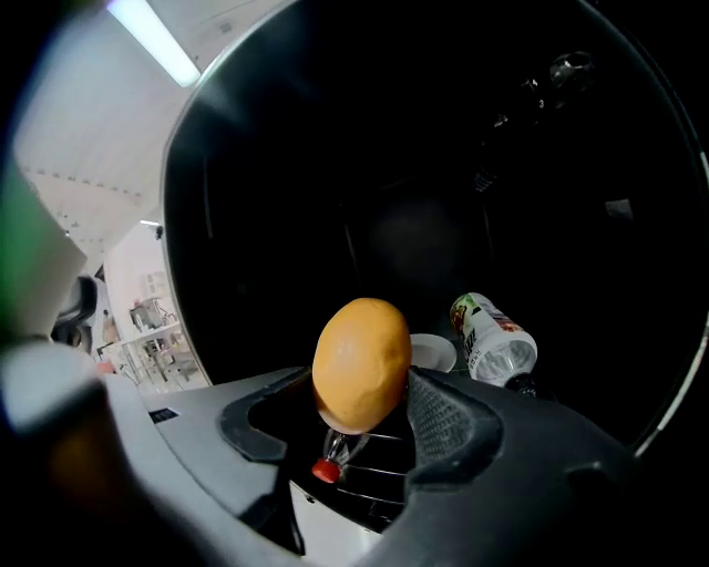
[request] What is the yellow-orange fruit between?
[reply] the gripper's two fingers
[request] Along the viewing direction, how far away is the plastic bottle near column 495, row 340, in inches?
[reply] Approximately 5.7 inches.
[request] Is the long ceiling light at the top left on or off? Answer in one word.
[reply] on
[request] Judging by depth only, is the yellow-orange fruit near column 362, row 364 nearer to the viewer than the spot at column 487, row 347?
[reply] Yes
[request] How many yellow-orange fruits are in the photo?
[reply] one
